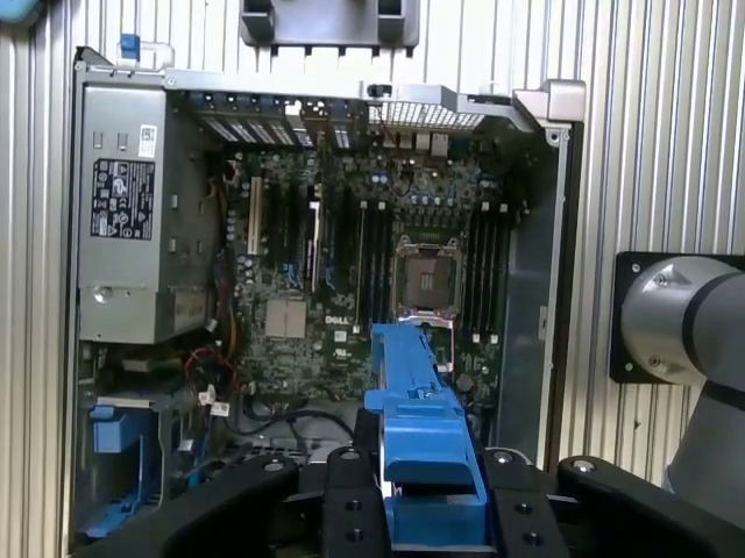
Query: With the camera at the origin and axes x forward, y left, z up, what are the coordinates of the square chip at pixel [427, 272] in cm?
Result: (52.6, -6.3, 1.5)
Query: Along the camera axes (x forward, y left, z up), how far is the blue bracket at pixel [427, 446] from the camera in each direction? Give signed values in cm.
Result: (11.0, -1.3, -3.9)
